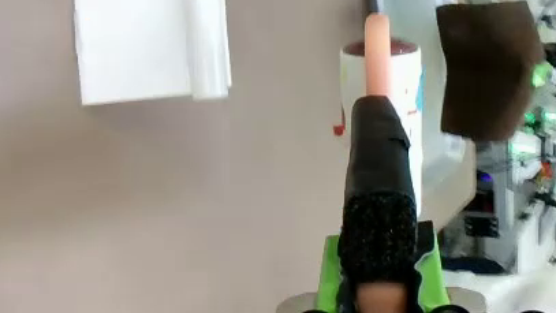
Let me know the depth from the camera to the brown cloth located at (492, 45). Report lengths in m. 0.539 meters
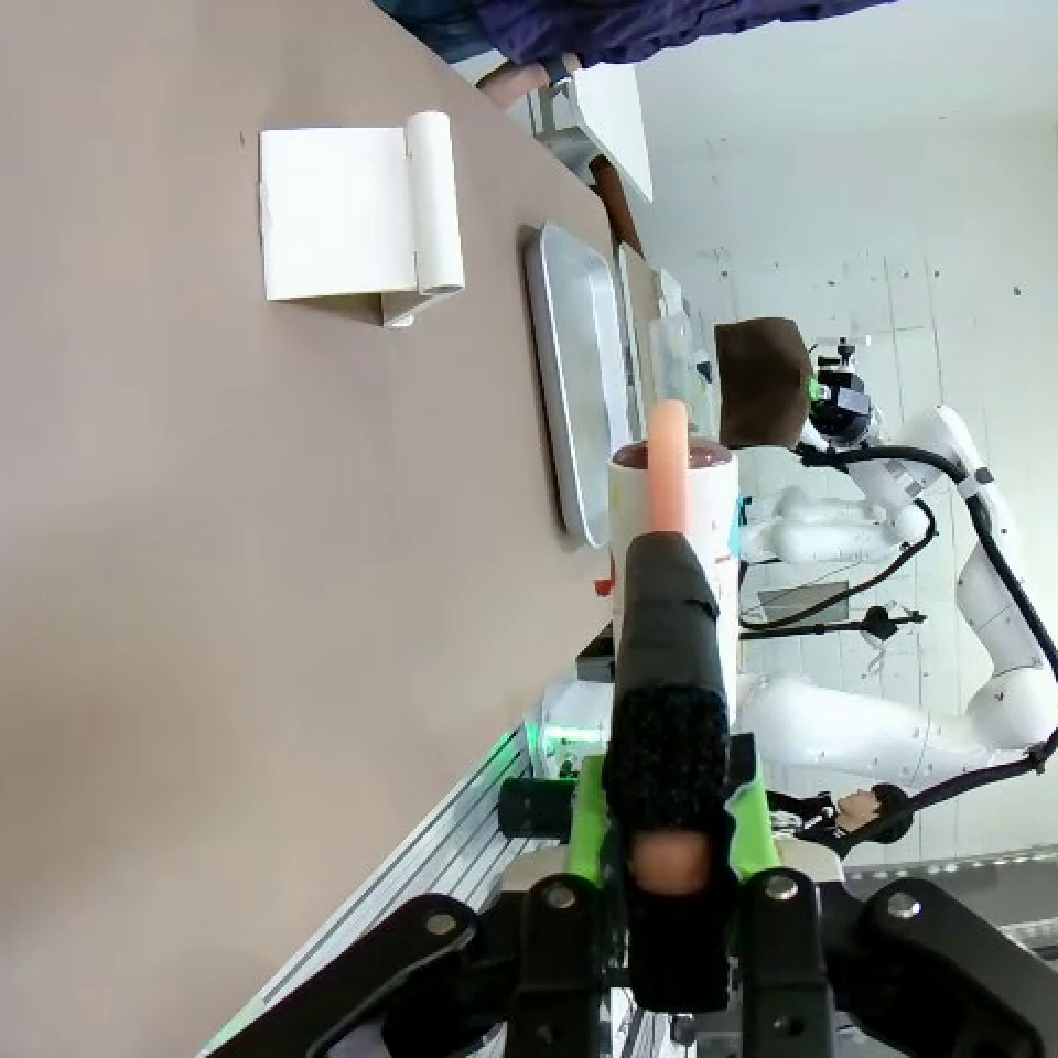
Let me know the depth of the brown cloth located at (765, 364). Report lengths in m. 0.929 meters
